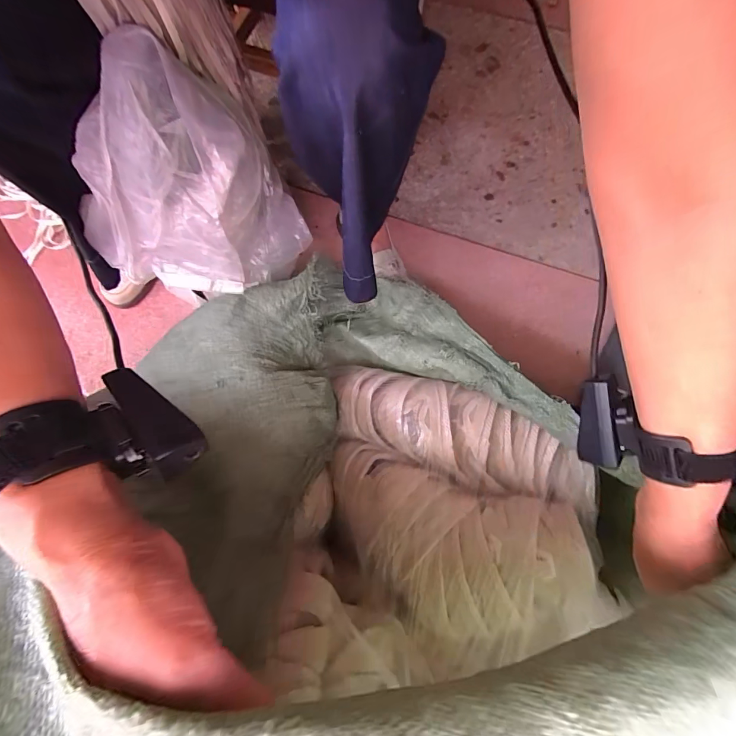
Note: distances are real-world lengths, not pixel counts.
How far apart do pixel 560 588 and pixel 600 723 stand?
261 millimetres

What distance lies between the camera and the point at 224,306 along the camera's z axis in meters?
0.54

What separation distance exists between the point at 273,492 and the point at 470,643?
278 mm

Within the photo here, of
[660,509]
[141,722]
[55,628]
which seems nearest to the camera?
[141,722]

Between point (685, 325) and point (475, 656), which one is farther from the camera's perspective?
point (475, 656)

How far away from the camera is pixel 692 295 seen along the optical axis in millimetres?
187

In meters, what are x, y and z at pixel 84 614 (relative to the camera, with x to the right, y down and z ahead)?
(-0.107, 0.093, 0.142)

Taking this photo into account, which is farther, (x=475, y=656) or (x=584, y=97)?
(x=475, y=656)

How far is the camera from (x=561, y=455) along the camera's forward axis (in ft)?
1.40

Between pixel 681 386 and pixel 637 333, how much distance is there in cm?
3.7

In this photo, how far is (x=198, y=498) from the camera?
38.7 cm

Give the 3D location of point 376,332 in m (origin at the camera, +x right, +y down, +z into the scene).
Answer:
(0.012, -0.055, 0.575)

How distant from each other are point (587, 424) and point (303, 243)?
0.49 m

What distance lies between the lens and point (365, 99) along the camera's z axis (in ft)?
0.85

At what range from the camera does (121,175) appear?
416 mm

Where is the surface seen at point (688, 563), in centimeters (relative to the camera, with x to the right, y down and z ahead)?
(21.5, 13.1, 25.2)

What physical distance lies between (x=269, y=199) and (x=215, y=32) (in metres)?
0.18

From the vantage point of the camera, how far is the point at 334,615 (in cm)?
34.1

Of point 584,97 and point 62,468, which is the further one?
point 584,97

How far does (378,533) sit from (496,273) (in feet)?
1.54

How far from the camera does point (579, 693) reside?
16.6 cm

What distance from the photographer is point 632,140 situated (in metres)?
0.17

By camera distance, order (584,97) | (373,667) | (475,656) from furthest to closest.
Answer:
(475,656)
(373,667)
(584,97)
